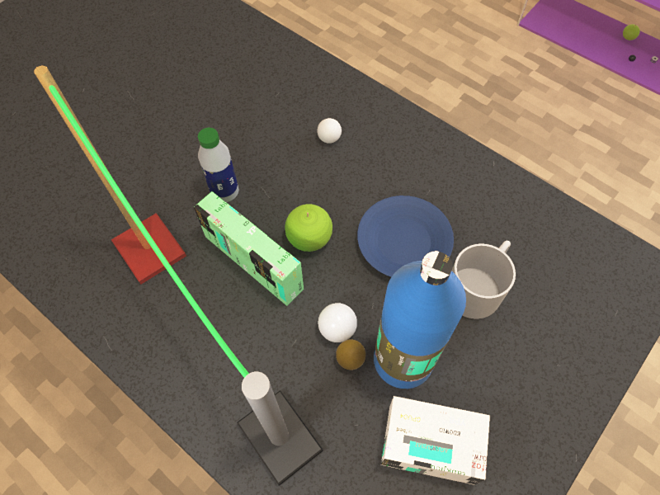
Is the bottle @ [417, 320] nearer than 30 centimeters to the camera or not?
No.
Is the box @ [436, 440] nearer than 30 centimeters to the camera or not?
No.
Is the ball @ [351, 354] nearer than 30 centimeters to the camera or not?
No.
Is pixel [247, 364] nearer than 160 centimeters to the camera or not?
Yes.
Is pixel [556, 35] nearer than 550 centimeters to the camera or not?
Yes.
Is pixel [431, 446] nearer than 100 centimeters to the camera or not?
Yes.
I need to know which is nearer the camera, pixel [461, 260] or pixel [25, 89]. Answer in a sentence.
Looking at pixel [461, 260] and pixel [25, 89], what sits nearer the lens is pixel [461, 260].
